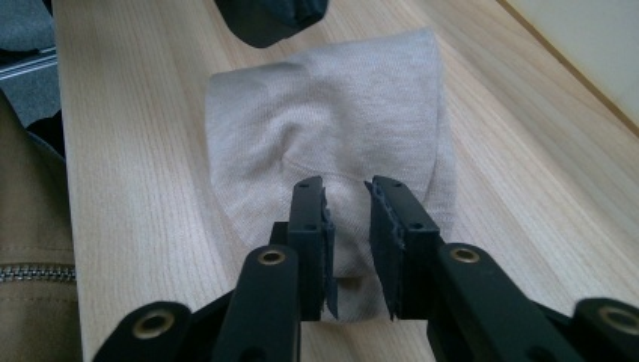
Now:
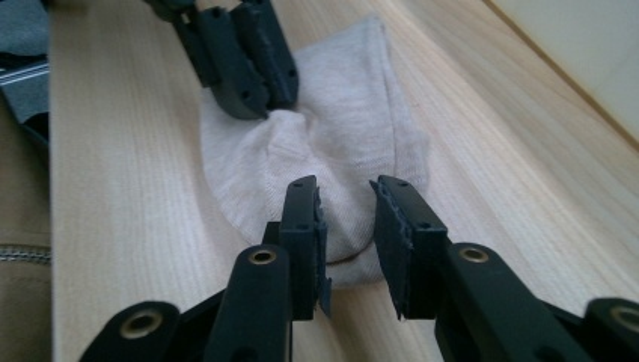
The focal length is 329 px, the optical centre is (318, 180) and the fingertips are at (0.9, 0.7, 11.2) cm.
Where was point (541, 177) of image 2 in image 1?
[567, 187]
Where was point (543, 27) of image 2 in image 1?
[565, 33]
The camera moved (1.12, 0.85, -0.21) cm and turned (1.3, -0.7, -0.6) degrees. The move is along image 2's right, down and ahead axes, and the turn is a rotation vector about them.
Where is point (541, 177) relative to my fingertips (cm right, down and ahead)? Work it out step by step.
In image 1: (567, 187)
Lens distortion: small
Corrected for the turn = (567, 187) rotated by (-1.3, 0.7, 0.6) degrees = (573, 197)
Parallax in x = 573 − 541 = 32 px
Pixels from centre = 573 − 318 = 255 px
Depth = (focal length × move right − pixels from centre × move ahead) ÷ parallax = (329 × 1.12 − 255 × (-0.21)) ÷ 32 = (368.48 − (-53.55)) ÷ 32 = 422.03 ÷ 32 = 13.2 cm
Right of the camera = (x − centre x) × depth ÷ focal length = (541 − 318) × 13.2 ÷ 329 = 8.9 cm
Down from the camera = (y − centre y) × depth ÷ focal length = (177 − 180) × 13.2 ÷ 329 = -0.1 cm
From the fingertips = (right, down, depth) − fingertips = (8.9, -0.1, 13.2) − (0.9, 0.7, 11.2) = (8.0, -0.8, 2.0) cm
Between the fingers? no
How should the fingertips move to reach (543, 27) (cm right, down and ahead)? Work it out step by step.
In image 1: (565, 33)
Lens distortion: small
Corrected for the turn = (565, 33) rotated by (-1.3, 0.7, 0.6) degrees = (570, 43)
Parallax in x = 570 − 543 = 27 px
Pixels from centre = 570 − 318 = 252 px
Depth = (focal length × move right − pixels from centre × move ahead) ÷ parallax = (329 × 1.12 − 252 × (-0.21)) ÷ 27 = (368.48 − (-52.92)) ÷ 27 = 421.4 ÷ 27 = 15.6 cm
Right of the camera = (x − centre x) × depth ÷ focal length = (543 − 318) × 15.6 ÷ 329 = 10.7 cm
Down from the camera = (y − centre y) × depth ÷ focal length = (27 − 180) × 15.6 ÷ 329 = -7.3 cm
From the fingertips = (right, down, depth) − fingertips = (10.7, -7.3, 15.6) − (0.9, 0.7, 11.2) = (9.8, -8.0, 4.4) cm
Between the fingers? no
